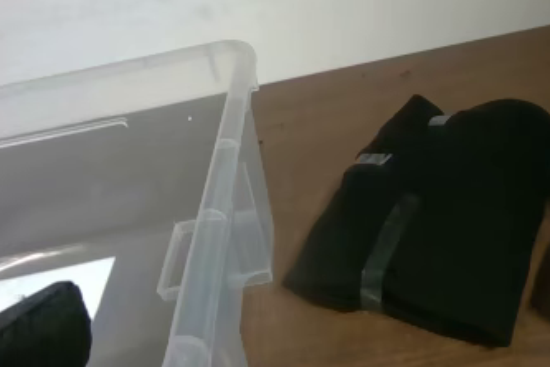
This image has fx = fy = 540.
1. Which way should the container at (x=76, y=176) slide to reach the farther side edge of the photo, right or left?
right
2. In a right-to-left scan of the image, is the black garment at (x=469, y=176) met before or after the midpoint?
before
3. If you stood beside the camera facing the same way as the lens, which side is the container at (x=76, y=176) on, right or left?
left
